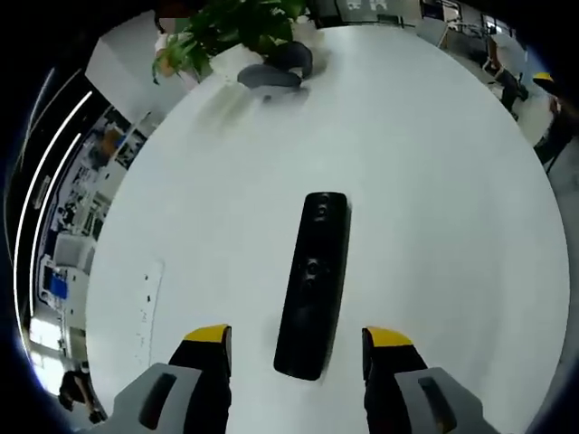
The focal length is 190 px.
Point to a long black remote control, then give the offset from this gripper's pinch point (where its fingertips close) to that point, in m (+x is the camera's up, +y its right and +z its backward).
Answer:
(313, 283), offset (0.013, 0.013, -0.012)

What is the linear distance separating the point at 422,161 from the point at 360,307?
0.508 ft

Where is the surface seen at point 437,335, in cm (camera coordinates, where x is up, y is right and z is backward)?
(-7.9, 10.5, -10.1)

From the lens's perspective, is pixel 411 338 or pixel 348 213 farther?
pixel 348 213

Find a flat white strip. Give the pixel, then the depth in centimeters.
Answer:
[145, 304], 20.0 centimeters

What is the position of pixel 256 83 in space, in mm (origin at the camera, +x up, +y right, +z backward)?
(240, -70, -235)

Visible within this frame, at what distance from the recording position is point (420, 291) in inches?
4.72

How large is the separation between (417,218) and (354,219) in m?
0.057

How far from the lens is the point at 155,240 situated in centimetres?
23.7

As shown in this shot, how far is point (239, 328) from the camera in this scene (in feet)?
0.494

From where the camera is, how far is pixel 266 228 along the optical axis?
0.181 metres

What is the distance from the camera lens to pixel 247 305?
0.157 m

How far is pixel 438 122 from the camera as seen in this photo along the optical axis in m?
0.168

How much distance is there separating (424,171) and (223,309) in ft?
0.782

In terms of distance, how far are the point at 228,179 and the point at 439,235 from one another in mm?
240

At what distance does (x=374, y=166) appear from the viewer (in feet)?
0.561

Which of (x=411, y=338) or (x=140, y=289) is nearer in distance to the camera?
(x=411, y=338)

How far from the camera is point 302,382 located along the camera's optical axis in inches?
4.66

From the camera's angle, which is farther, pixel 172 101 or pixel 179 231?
pixel 172 101

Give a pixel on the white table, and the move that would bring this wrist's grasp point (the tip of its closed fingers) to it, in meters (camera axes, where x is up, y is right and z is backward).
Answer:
(435, 208), offset (0.071, 0.123, -0.013)
